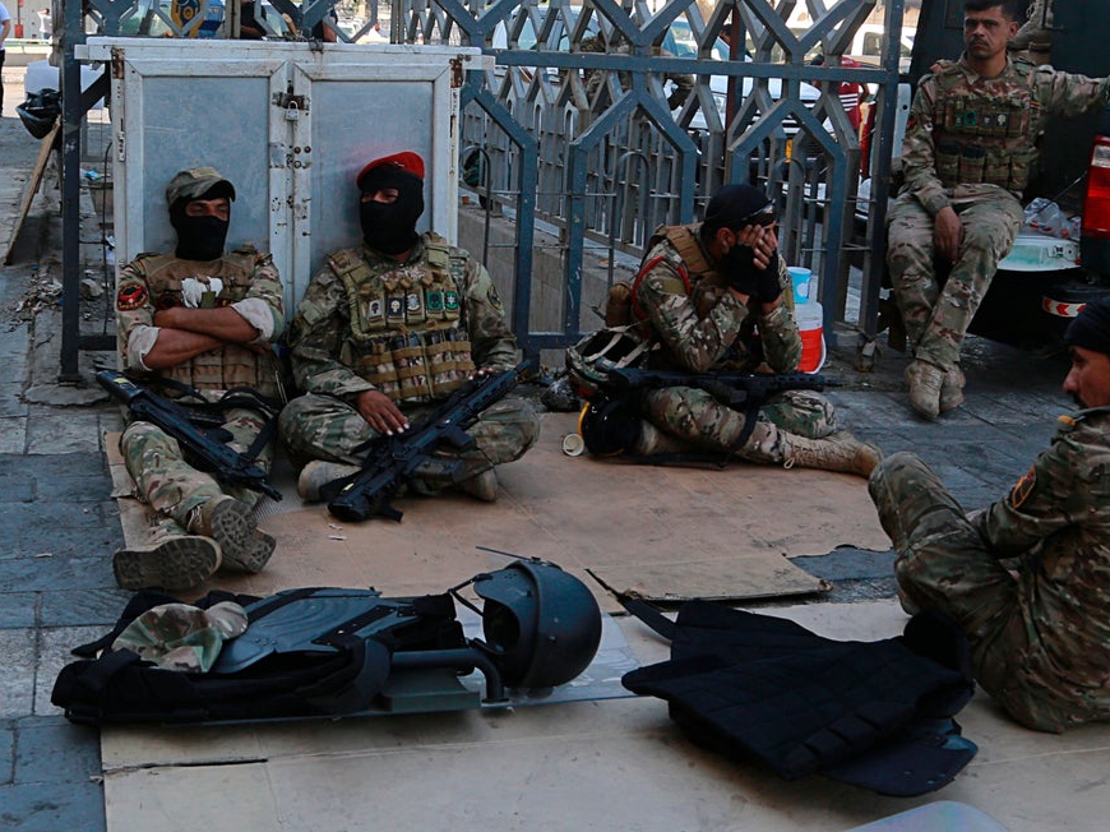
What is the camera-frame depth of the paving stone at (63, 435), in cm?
556.6
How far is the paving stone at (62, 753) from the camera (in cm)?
327.1
